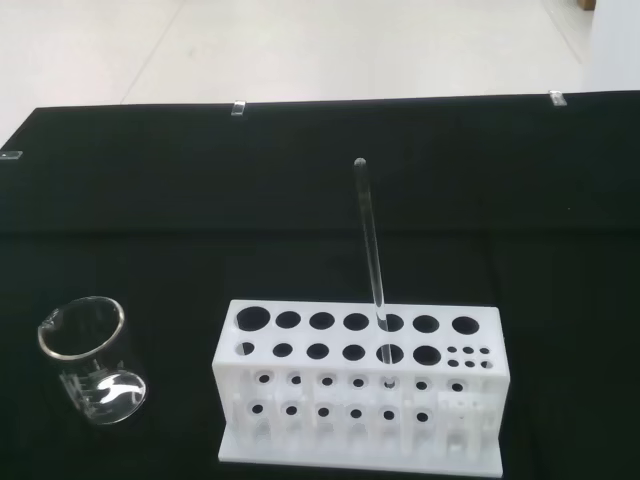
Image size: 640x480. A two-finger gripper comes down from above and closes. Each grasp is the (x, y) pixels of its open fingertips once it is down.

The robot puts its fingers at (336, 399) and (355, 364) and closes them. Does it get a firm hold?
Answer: No

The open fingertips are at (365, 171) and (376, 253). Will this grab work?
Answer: Yes

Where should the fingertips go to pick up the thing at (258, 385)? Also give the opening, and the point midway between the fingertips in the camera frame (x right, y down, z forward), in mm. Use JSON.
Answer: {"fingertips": [[322, 201], [384, 215]], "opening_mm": 45, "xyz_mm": [20, -22, 409]}

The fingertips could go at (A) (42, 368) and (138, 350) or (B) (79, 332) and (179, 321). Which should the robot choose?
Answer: A

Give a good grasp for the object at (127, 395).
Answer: [[37, 373], [142, 325]]

